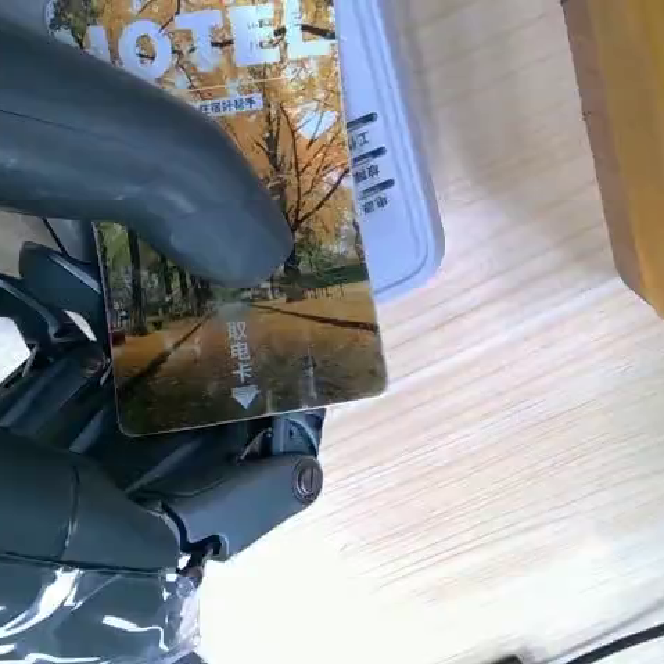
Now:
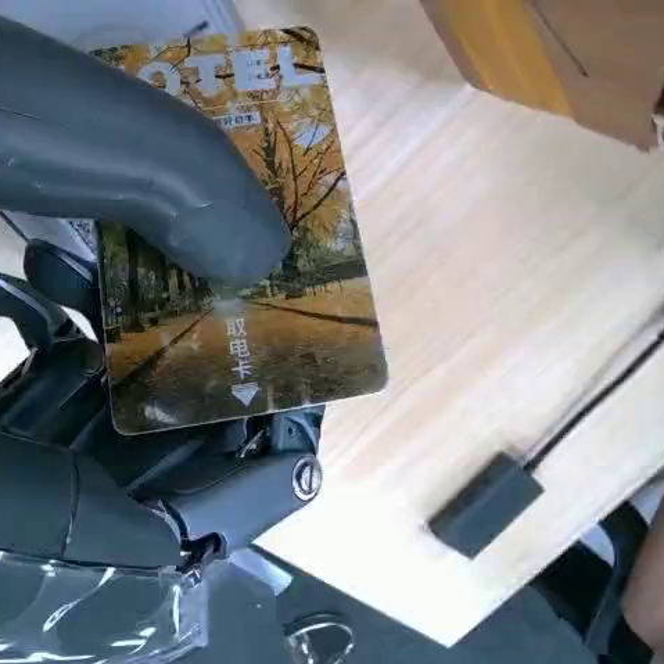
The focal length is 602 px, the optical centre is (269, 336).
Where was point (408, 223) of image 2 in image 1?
[499, 400]
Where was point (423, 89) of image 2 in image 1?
[568, 270]
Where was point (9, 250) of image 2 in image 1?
hidden
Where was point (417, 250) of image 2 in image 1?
[499, 429]
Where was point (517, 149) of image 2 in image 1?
[648, 359]
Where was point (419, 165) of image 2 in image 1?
[533, 345]
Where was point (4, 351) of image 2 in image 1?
hidden
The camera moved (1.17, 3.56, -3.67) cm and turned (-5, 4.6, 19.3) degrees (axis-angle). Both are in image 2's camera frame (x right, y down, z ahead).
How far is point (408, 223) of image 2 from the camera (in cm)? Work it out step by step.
Match in image 1: (499, 400)
Lens distortion: small
With the camera's turn undone = (499, 400) rotated by (5, -4.6, -19.3) degrees = (445, 278)
Disparity in y = 278 − 223 = 55 px
Pixels from centre = 278 − 336 = -58 px
Depth = (focal length × move down − pixels from centre × move ahead) ÷ disparity = (602 × 3.56 − (-58) × (-3.67)) ÷ 55 = (2143.12 − 212.86) ÷ 55 = 1930.26 ÷ 55 = 35.1 cm
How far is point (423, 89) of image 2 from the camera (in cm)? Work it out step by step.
Match in image 1: (568, 270)
Lens distortion: small
With the camera's turn undone = (568, 270) rotated by (5, -4.6, -19.3) degrees = (470, 134)
Disparity in x = 470 − 423 = 47 px
Pixels from centre = 470 − 269 = 201 px
Depth = (focal length × move right − pixels from centre × move ahead) ÷ disparity = (602 × 1.17 − 201 × (-3.67)) ÷ 47 = (704.34 − (-737.67)) ÷ 47 = 1442.01 ÷ 47 = 30.7 cm
